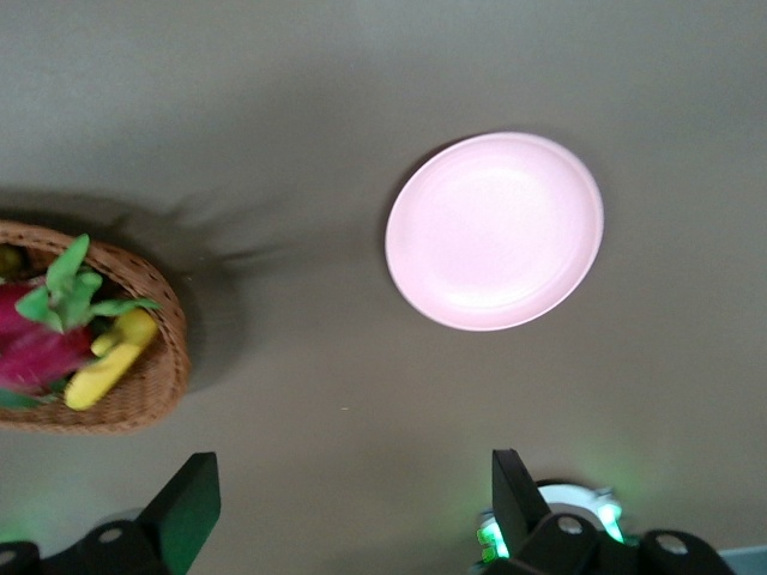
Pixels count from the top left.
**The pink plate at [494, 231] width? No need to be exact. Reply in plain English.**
The width of the pink plate at [494, 231] is 20 cm.

